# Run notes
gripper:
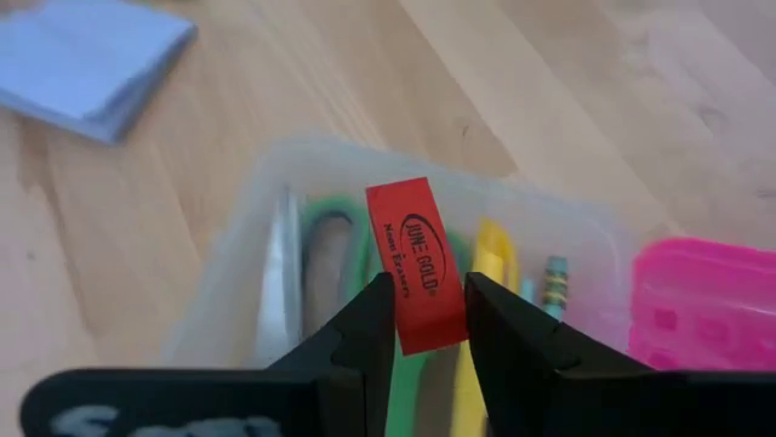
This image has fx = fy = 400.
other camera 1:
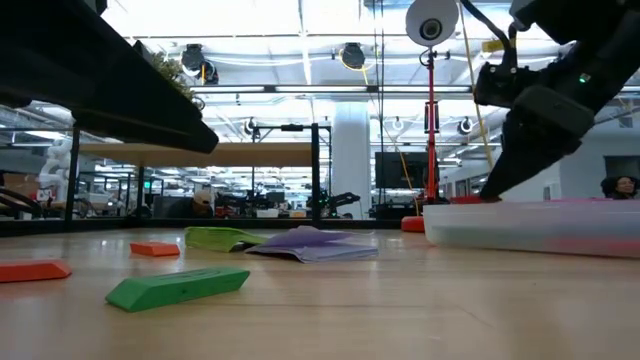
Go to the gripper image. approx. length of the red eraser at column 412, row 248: 5 cm
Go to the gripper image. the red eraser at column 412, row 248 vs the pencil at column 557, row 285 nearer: the red eraser
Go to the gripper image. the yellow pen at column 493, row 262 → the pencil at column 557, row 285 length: 3 cm
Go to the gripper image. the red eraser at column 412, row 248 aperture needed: 2 cm
